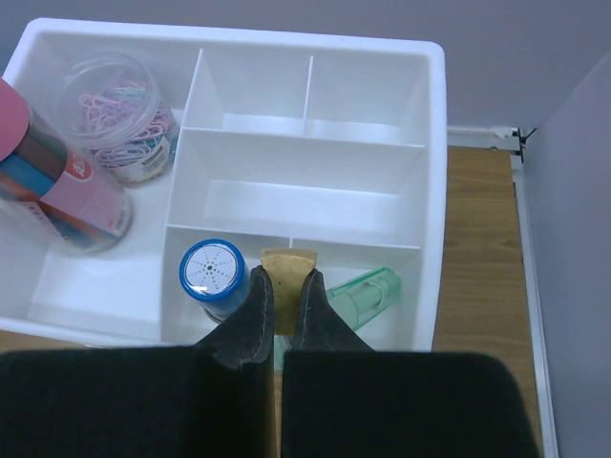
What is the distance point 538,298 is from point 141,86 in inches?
18.12

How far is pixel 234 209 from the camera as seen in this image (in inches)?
9.32

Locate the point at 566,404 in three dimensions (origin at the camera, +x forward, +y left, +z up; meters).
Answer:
(0.393, -0.274, -0.184)

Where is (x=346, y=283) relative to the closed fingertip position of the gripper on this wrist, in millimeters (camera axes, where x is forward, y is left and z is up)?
(57, -27, -9)

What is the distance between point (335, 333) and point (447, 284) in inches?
14.54

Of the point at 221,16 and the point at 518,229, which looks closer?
the point at 221,16

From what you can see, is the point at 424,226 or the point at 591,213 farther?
the point at 591,213

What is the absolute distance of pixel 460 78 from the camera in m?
0.421

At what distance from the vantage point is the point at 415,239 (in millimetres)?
191

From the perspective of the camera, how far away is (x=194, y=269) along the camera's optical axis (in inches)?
6.15

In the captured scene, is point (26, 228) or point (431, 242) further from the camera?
point (26, 228)

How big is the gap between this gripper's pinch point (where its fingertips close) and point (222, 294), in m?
0.030

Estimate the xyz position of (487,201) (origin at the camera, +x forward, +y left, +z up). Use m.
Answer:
(0.452, -0.217, 0.035)

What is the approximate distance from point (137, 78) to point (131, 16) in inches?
9.14

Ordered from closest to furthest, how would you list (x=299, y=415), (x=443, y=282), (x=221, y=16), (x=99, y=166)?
(x=299, y=415), (x=99, y=166), (x=221, y=16), (x=443, y=282)

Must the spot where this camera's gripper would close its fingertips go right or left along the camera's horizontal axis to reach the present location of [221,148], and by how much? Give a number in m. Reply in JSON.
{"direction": "left", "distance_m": 0.043}

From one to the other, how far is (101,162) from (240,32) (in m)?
0.106

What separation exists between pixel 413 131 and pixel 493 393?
0.202m

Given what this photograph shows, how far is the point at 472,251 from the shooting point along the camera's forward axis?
17.02 inches

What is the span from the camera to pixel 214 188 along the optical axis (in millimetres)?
242

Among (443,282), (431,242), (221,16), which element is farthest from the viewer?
(443,282)

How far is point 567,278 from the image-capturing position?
409mm

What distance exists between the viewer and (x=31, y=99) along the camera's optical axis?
0.205 m

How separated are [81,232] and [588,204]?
1.487ft

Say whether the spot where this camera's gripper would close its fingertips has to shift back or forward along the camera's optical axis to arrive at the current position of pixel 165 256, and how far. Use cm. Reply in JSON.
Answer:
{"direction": "forward", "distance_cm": 3.4}

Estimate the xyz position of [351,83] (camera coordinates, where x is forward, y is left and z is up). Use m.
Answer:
(0.224, -0.026, 0.088)

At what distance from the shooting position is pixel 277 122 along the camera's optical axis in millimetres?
258
